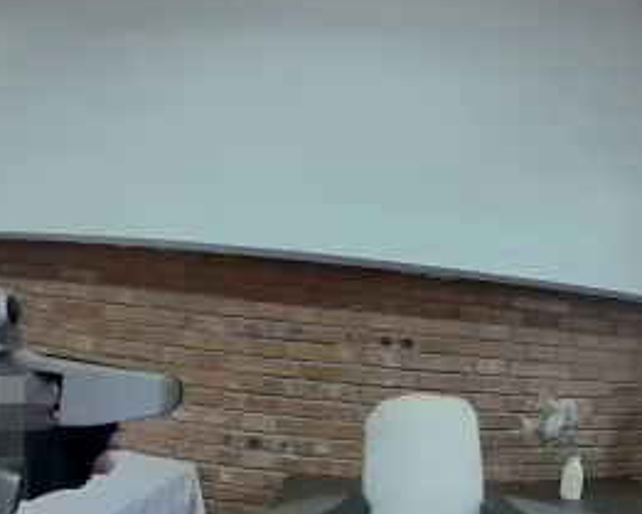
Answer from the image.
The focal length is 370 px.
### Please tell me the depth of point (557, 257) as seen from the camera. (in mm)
around 913mm

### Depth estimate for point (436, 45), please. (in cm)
around 114cm

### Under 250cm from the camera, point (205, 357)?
yes

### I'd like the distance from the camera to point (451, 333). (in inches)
around 40in

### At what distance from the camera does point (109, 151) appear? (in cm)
around 118cm

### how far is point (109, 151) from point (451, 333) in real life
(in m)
around 1.21m

